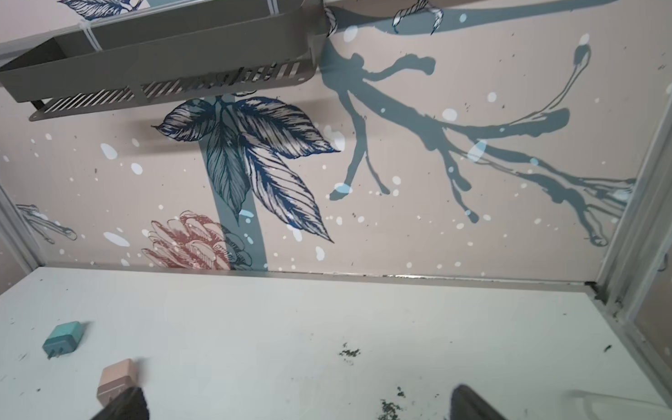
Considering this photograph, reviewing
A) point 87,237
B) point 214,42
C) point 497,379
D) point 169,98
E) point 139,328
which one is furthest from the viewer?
point 87,237

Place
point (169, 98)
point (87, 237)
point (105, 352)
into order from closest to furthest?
1. point (169, 98)
2. point (105, 352)
3. point (87, 237)

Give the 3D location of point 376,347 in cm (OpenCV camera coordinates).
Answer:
(5.5, 18.1, 43.1)

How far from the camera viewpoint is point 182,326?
18.84 inches

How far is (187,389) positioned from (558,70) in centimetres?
60.9

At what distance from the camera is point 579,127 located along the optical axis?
0.442 m

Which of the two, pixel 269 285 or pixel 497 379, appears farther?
pixel 269 285

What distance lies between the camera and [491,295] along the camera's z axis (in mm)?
500

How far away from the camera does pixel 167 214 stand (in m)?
0.602

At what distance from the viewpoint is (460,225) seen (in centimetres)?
52.9

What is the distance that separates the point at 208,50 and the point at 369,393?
0.402 metres

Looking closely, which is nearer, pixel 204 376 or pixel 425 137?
pixel 204 376

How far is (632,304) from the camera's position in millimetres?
495

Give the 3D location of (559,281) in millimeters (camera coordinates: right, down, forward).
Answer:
(360, 112, 547)

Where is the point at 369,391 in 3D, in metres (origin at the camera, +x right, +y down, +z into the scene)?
(0.040, 0.210, 0.376)

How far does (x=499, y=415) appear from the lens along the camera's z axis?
84 mm

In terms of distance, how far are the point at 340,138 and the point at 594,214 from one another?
0.377 metres

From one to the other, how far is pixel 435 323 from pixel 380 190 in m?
0.207

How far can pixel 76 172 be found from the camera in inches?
22.92

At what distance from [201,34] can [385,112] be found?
272 mm

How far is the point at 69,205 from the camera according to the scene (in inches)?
24.49

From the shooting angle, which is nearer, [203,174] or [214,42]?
[214,42]

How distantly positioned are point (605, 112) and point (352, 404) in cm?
45.7
